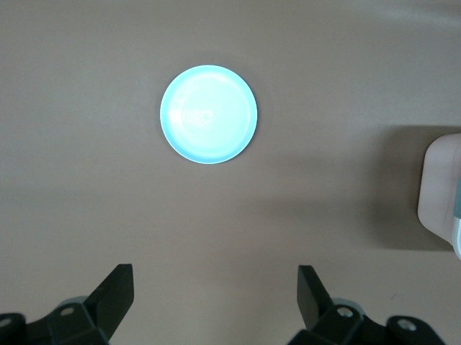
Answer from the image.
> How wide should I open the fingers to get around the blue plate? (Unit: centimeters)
About 18.7cm
